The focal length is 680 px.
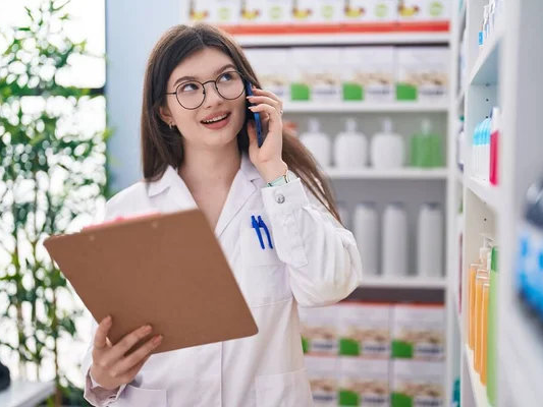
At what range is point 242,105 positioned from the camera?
1.72 m

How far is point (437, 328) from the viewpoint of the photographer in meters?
3.15

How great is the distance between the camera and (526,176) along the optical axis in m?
0.80

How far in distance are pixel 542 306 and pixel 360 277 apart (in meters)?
1.03

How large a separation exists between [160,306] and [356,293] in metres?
2.41

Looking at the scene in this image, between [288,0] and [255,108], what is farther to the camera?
[288,0]

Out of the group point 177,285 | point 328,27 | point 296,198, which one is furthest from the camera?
point 328,27

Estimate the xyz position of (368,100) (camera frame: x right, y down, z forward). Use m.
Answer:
(0.45, -0.48, 3.20)

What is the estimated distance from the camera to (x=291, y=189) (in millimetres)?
1645

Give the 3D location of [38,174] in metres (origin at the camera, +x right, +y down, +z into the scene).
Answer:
(-1.24, -0.15, 3.62)

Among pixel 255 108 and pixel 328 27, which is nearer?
pixel 255 108

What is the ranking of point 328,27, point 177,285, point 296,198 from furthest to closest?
point 328,27 → point 296,198 → point 177,285

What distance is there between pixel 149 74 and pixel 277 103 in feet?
1.11

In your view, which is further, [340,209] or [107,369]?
[340,209]

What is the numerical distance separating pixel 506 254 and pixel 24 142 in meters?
2.71

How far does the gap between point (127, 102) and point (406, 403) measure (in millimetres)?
2230

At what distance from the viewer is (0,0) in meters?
4.03

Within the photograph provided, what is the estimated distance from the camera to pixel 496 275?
1.11 metres

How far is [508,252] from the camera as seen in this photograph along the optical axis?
81 centimetres

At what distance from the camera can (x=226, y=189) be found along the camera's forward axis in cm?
182

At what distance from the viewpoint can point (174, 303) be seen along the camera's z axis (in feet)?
4.10

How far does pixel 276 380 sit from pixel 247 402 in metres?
0.10

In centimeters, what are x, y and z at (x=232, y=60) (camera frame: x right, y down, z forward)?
(-10, -36, 173)
